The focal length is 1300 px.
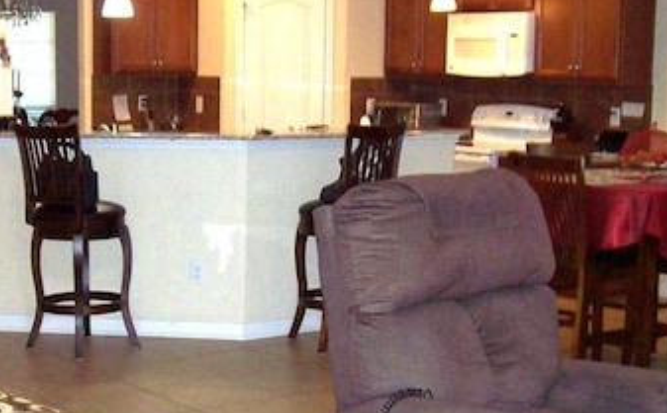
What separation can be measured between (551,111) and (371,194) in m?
5.51

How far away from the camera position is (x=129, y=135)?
261 inches

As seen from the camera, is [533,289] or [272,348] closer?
[533,289]

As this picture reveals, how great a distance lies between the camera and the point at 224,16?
373 inches

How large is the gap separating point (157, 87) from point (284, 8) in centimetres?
125

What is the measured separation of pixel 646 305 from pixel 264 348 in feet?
6.15

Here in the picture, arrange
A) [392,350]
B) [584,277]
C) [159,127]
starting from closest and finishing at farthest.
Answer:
1. [392,350]
2. [584,277]
3. [159,127]

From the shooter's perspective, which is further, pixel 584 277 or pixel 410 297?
pixel 584 277

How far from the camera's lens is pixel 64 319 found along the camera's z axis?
6.86m

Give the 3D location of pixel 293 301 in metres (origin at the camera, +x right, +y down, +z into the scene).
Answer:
(-0.21, 0.51, 7.02)

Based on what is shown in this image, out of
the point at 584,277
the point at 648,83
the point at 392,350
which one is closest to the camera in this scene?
the point at 392,350

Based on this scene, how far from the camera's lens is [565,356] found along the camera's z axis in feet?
21.6

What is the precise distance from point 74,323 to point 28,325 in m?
0.27

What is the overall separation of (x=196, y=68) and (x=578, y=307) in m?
4.52

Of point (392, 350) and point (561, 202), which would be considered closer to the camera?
point (392, 350)

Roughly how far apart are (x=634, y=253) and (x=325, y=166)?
5.42 ft

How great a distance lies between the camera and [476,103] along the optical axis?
31.0 ft

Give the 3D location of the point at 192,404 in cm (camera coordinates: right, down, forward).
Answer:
(-60, 84, 550)

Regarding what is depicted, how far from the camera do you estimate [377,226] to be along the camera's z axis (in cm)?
347

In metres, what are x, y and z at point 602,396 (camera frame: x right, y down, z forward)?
(0.76, 0.54, 3.72)

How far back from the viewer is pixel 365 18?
9557 millimetres

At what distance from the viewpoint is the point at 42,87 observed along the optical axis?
11973mm

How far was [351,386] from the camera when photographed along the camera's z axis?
137 inches
